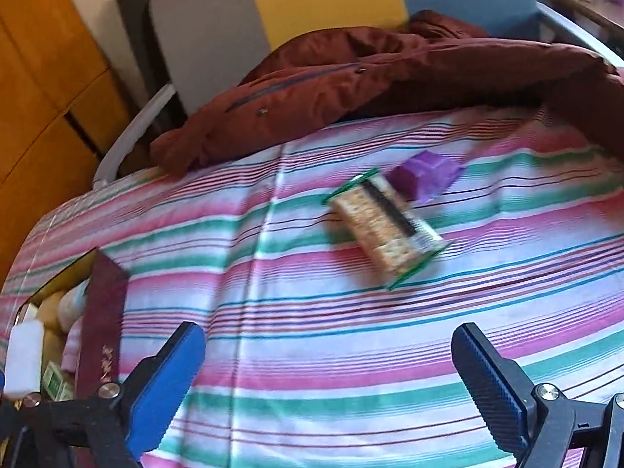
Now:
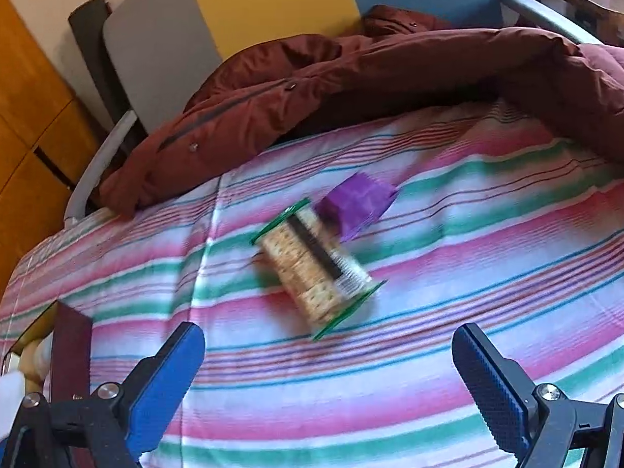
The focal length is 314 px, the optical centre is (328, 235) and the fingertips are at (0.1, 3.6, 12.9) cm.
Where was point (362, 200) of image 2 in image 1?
[435, 171]
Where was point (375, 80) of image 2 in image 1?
[440, 74]
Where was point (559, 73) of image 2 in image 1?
[597, 87]
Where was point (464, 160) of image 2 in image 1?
[516, 151]
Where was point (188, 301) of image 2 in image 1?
[250, 254]
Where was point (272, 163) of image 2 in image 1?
[337, 137]
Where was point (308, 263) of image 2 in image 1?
[383, 221]
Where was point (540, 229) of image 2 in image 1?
[578, 216]
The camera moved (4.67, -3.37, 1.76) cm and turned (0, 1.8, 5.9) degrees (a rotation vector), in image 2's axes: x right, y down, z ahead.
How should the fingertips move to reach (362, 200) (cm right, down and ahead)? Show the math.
Match in image 1: (435, 171)
Lens distortion: too large to triangulate
Depth by eye ≈ 21.5 cm
Right of the camera = (x - centre x) × depth / focal length = (362 - 328) × 21.5 / 314 = 2.3 cm
Down from the camera = (y - centre y) × depth / focal length = (200 - 235) × 21.5 / 314 = -2.4 cm
Offset = (right, down, depth) - fingertips = (2.3, -2.4, 21.5) - (0.1, 3.6, 12.9) = (2.2, -6.0, 8.6) cm
Between the fingers? no
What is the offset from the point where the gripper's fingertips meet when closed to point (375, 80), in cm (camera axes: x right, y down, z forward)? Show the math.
Match in image 1: (440, 74)
Lens distortion: too large to triangulate
Depth by eye ≈ 26.6 cm
Right of the camera ≈ 4.4 cm
Down from the camera ≈ -14.5 cm
Offset = (right, down, depth) - fingertips = (4.4, -14.5, 26.6) - (0.1, 3.6, 12.9) = (4.3, -18.1, 13.7) cm
Between the fingers? no
